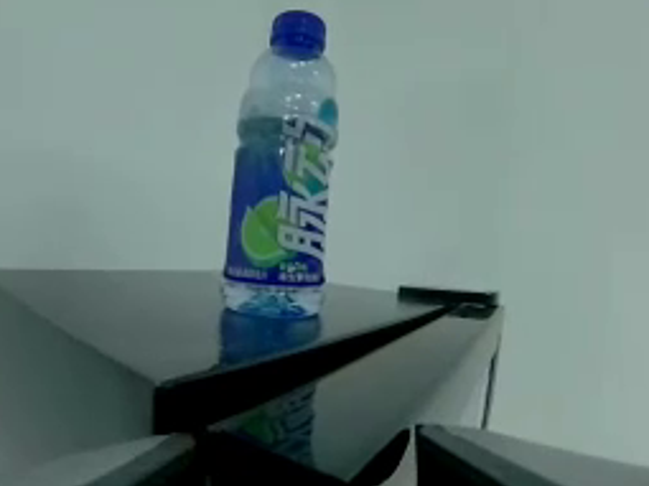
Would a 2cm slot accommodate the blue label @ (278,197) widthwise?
No.
